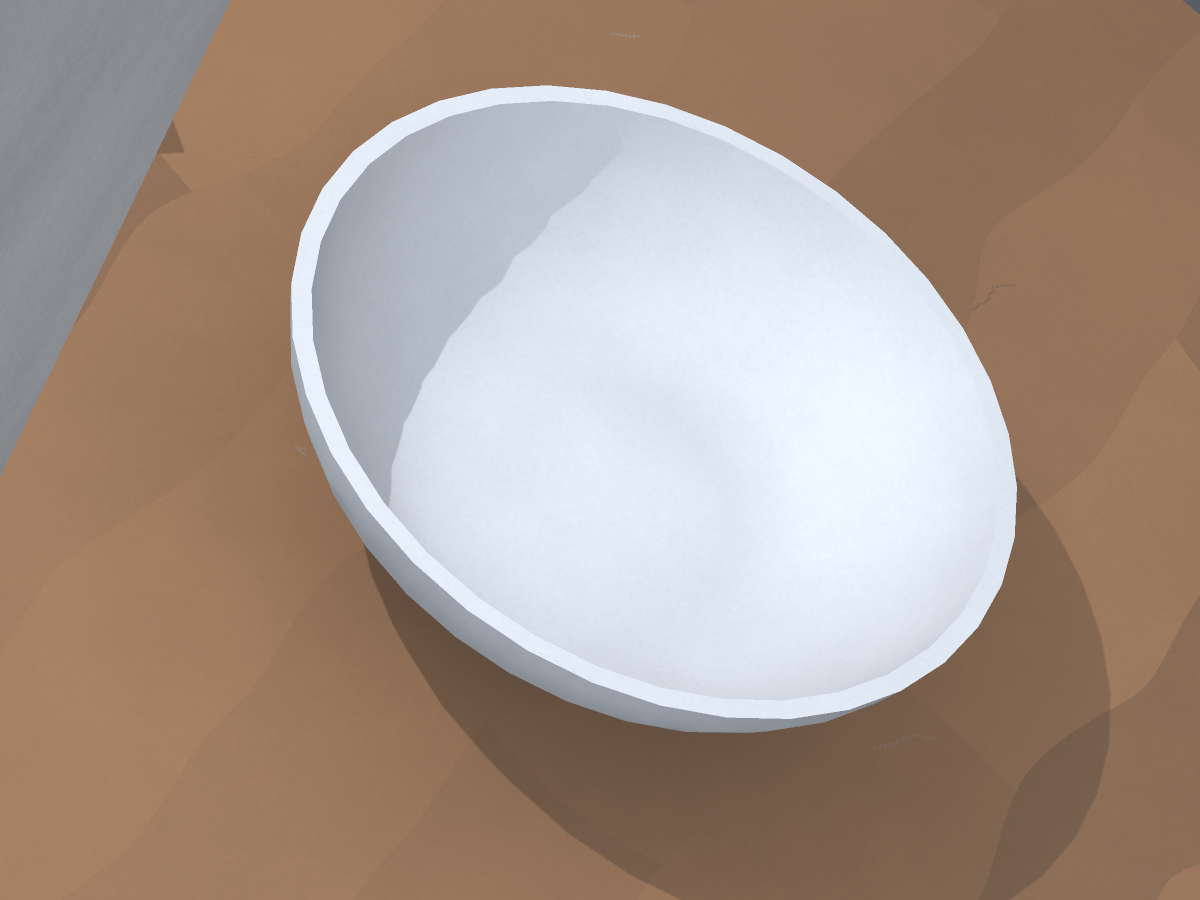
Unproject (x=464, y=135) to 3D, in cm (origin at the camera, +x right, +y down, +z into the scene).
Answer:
(-2.0, -4.6, 64.2)

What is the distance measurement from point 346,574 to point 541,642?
0.04 meters

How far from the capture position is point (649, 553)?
63.5 cm

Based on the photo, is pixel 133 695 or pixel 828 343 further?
pixel 828 343

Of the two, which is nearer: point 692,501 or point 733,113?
point 692,501

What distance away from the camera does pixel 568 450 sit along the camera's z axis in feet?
2.10

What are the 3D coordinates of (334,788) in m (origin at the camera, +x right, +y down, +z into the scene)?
(-0.036, 0.046, 0.593)

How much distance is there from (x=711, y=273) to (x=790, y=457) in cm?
3.1

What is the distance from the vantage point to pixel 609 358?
2.152 ft

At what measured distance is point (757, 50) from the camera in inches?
28.23

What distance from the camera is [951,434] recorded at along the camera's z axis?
0.65m

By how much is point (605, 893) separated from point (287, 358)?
0.10 meters

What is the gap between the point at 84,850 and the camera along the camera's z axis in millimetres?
571

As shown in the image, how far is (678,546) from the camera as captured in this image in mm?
638

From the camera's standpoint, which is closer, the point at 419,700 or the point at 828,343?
the point at 419,700

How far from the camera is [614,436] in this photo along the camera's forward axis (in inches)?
25.46

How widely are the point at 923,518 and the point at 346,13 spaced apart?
125 millimetres
